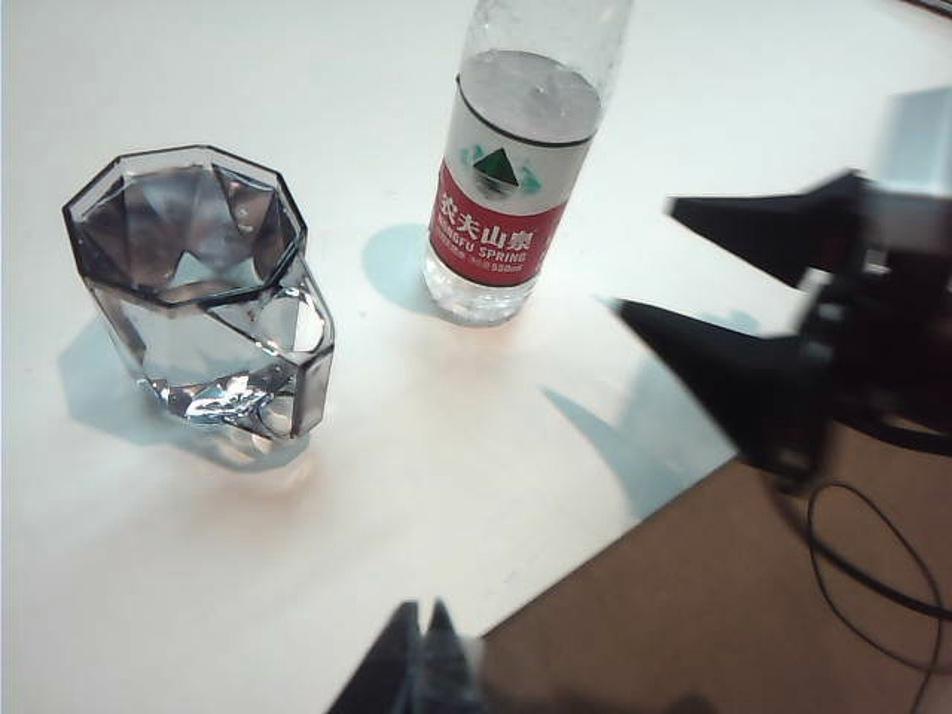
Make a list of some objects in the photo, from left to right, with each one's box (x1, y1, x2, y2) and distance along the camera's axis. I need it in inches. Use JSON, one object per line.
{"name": "clear glass mug", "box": [62, 146, 335, 442], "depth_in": 11.5}
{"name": "plastic water bottle", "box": [424, 0, 631, 326], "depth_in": 10.6}

